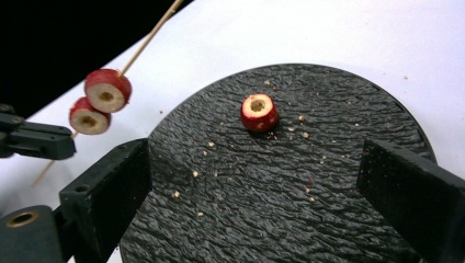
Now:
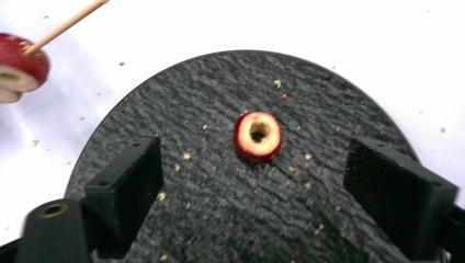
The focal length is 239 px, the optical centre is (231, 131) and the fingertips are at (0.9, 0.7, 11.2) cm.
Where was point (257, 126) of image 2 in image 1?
[255, 102]
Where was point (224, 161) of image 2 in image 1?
[238, 138]
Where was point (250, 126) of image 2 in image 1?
[250, 103]
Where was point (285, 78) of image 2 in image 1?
[272, 78]
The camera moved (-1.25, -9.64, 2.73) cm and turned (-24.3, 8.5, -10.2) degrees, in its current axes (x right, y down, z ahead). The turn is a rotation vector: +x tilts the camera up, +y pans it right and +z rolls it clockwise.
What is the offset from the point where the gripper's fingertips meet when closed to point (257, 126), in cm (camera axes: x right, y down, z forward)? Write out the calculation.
Match in image 1: (255, 102)
Lens distortion: small
Corrected for the turn = (255, 102) rotated by (24.3, -8.5, 10.2) degrees = (236, -10)
Shift in y = -10 - 126 = -136 px
Pixels from centre = -10 - 131 = -141 px
Depth = (focal length * move down - pixels from centre * move ahead) / shift = (239 * (-9.64) - (-141) * 2.73) / (-136) = (-2303.96 - (-384.93)) / (-136) = -1919.03 / (-136) = 14.1 cm
Right of the camera = (x - centre x) * depth / focal length = (257 - 231) * 14.1 / 239 = 1.5 cm
Down from the camera = (y - centre y) * depth / focal length = (126 - 131) * 14.1 / 239 = -0.3 cm
From the fingertips = (right, down, depth) - fingertips = (1.5, -0.3, 14.1) - (0.9, 0.7, 11.2) = (0.6, -1.0, 2.9) cm
Between the fingers? no
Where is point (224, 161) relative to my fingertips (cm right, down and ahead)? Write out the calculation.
Match in image 1: (238, 138)
Lens distortion: small
Corrected for the turn = (238, 138) rotated by (24.3, -8.5, 10.2) degrees = (209, 29)
Shift in y = 29 - 161 = -132 px
Pixels from centre = 29 - 131 = -102 px
Depth = (focal length * move down - pixels from centre * move ahead) / shift = (239 * (-9.64) - (-102) * 2.73) / (-132) = (-2303.96 - (-278.46)) / (-132) = -2025.5 / (-132) = 15.3 cm
Right of the camera = (x - centre x) * depth / focal length = (224 - 231) * 15.3 / 239 = -0.4 cm
Down from the camera = (y - centre y) * depth / focal length = (161 - 131) * 15.3 / 239 = 1.9 cm
From the fingertips = (right, down, depth) - fingertips = (-0.4, 1.9, 15.3) - (0.9, 0.7, 11.2) = (-1.3, 1.2, 4.1) cm
Between the fingers? no
